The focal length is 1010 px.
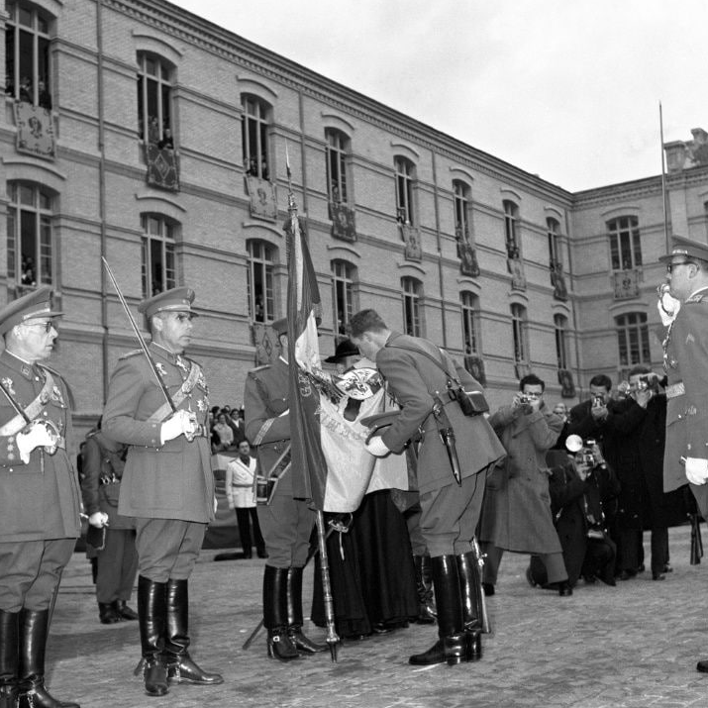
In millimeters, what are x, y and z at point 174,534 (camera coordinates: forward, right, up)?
(5262, -940, -946)

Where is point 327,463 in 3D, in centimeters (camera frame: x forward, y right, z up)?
(620, -16, -68)

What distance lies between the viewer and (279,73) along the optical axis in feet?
79.4

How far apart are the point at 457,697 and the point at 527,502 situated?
4147 mm

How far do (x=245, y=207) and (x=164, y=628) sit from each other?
713 inches

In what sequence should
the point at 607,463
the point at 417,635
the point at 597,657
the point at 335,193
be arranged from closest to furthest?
the point at 597,657
the point at 417,635
the point at 607,463
the point at 335,193

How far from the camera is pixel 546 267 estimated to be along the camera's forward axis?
34563 millimetres

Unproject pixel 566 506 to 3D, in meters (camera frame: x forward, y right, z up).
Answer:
(9.16, 1.93, -1.38)

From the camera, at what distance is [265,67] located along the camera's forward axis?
2387 centimetres

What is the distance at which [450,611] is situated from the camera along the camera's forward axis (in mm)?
5583

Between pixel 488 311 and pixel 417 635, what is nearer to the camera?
pixel 417 635

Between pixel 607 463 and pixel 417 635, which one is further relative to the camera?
pixel 607 463

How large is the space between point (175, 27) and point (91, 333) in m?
7.24

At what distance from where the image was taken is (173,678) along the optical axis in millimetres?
5165

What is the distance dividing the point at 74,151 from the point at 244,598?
12108 millimetres

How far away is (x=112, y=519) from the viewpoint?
8534 mm

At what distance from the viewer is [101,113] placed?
64.8 feet

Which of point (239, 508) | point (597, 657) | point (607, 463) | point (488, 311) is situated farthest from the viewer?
point (488, 311)

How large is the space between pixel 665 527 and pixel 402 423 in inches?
181

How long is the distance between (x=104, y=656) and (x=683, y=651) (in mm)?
3560

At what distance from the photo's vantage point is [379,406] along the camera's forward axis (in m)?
6.50

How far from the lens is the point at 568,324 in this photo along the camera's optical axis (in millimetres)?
35364
